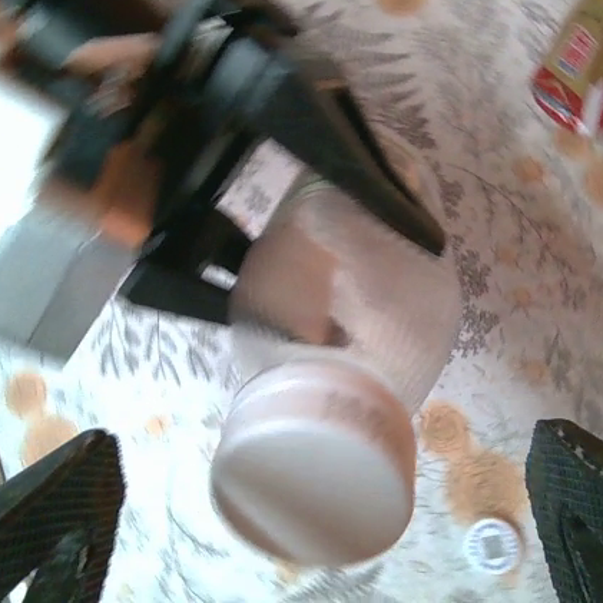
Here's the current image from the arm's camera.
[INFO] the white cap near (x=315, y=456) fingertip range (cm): 0.5
